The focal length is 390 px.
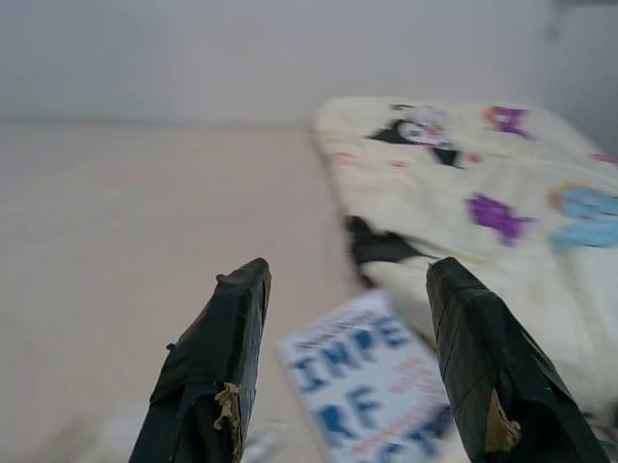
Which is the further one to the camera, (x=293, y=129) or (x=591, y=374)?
(x=293, y=129)

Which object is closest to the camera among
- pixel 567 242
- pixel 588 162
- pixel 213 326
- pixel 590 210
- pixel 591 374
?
pixel 213 326

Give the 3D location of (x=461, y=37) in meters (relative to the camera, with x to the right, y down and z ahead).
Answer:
(0.335, -0.420, 0.859)

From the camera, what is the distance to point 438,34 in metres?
0.853

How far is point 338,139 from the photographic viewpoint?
0.803 meters

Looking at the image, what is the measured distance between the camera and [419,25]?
2.762ft

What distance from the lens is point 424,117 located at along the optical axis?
869mm

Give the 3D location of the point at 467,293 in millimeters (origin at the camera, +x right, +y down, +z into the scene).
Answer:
(34, 14, 83)

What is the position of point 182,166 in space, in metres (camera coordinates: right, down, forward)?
(-0.252, -0.123, 0.786)

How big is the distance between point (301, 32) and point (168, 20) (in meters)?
0.281

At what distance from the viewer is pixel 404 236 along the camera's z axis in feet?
1.800

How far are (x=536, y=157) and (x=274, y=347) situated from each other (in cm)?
67.7

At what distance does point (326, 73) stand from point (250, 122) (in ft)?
0.694

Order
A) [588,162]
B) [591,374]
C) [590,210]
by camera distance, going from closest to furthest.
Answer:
[591,374] < [590,210] < [588,162]

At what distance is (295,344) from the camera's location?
0.449 metres

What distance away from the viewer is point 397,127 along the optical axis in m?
0.840

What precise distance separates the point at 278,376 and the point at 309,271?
0.166m

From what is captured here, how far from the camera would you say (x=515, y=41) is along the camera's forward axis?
34.27 inches

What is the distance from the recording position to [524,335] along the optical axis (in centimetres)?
7.2

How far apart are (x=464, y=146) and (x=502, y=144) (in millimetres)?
91

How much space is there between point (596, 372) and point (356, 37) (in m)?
0.756

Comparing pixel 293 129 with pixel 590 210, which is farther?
pixel 293 129

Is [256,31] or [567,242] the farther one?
[256,31]
